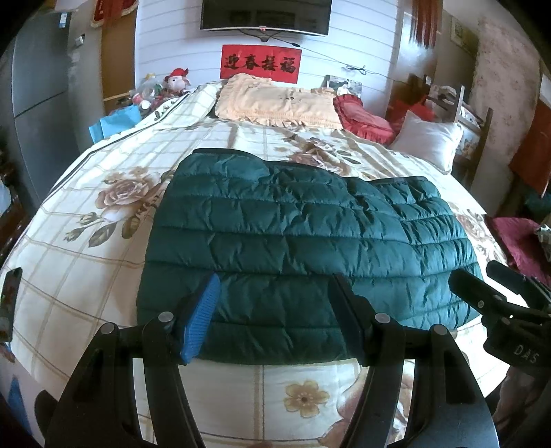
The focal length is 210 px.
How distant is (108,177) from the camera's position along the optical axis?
16.37 inches

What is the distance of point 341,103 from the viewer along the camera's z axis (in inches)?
41.97

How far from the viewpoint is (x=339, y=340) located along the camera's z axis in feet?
0.522

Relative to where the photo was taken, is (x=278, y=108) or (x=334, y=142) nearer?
(x=334, y=142)

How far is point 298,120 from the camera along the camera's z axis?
0.953 m

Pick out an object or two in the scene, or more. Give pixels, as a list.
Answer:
- phone [9, 293]
- flowered bedspread [86, 248]

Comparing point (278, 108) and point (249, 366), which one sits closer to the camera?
point (249, 366)

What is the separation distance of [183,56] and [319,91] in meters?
0.899

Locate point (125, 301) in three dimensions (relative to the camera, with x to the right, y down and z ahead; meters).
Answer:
(-0.185, 0.095, 0.208)

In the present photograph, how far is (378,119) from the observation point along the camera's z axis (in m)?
0.978

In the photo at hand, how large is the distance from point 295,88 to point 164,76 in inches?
33.97

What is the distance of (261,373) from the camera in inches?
6.93

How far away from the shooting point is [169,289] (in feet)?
0.548

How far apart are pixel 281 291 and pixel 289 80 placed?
1336mm

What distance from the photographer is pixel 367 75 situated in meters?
1.010

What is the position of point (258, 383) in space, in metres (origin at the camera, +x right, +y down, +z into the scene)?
(-0.014, 0.156, 0.167)

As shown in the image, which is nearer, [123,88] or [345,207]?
[345,207]

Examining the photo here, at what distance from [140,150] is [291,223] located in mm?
592
